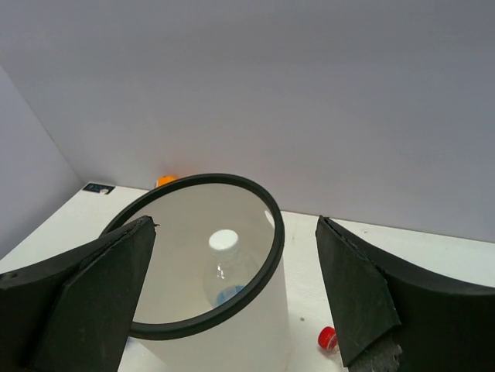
jaw tip to the white cap near (x=223, y=240) distance: 6.2 inches
